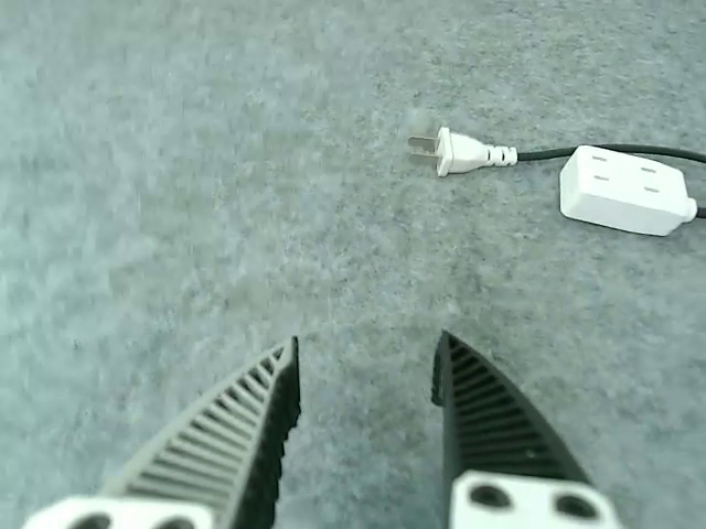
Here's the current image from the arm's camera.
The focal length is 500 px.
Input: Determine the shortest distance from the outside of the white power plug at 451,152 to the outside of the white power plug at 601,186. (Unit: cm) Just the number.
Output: 2.1
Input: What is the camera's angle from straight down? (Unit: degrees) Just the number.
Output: 34
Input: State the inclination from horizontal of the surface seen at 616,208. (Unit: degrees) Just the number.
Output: 87
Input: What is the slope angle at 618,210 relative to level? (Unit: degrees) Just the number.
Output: 88
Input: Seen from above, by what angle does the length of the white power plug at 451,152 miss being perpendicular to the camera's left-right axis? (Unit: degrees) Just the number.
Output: 80
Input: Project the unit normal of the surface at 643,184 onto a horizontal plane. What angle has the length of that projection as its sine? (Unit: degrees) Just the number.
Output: 7
